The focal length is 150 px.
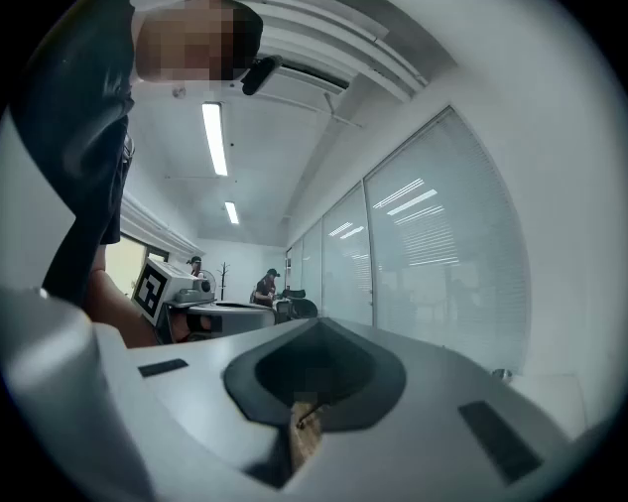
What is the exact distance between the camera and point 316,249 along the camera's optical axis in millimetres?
2528

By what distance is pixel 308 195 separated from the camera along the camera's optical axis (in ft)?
10.860

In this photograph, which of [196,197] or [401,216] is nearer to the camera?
[401,216]

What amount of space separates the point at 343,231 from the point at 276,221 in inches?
146.52

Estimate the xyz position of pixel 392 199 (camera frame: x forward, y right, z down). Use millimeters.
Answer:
(1103, 644, -418)

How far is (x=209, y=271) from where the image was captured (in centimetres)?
402.0

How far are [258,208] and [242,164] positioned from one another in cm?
170.7

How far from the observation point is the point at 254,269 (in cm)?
453.0

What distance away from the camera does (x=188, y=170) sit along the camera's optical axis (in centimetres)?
236.1

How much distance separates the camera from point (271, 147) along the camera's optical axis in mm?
2214

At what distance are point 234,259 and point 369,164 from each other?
14.724 feet

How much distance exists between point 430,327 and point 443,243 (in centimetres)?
51.5

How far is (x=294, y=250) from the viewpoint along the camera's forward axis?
13.516 feet

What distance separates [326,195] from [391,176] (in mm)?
1312

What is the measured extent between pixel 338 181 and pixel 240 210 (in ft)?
11.141

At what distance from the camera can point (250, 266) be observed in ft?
14.834

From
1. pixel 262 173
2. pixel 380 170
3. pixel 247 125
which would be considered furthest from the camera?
pixel 262 173

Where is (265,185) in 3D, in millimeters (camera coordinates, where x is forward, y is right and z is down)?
(3183, -1126, -1510)

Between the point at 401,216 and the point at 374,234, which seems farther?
the point at 374,234

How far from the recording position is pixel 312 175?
9.817ft

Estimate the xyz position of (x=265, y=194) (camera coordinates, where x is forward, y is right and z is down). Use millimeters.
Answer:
(3547, -1234, -1408)

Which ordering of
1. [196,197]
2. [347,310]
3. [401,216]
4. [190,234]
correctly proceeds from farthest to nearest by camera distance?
[190,234], [196,197], [347,310], [401,216]

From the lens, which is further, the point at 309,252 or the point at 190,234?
the point at 190,234
